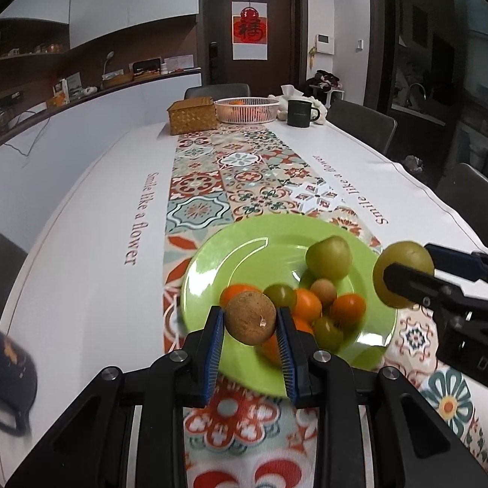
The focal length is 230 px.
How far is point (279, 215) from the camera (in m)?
0.298
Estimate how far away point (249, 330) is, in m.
0.107
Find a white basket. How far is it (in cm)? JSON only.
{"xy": [247, 110], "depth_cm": 68.9}
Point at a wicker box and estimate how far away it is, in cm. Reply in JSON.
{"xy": [192, 115], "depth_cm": 64.2}
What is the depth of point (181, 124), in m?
0.654
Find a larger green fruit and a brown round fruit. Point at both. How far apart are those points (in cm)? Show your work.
Larger green fruit: pixel (328, 258), depth: about 21.3 cm
Brown round fruit: pixel (250, 318), depth: about 10.7 cm
Difference across the image: about 8.0 cm
Depth difference = 21.3 - 10.7 = 10.6 cm
Total distance = sqrt(difference across the image^2 + depth difference^2) = sqrt(8.0^2 + 10.6^2) = 13.3 cm
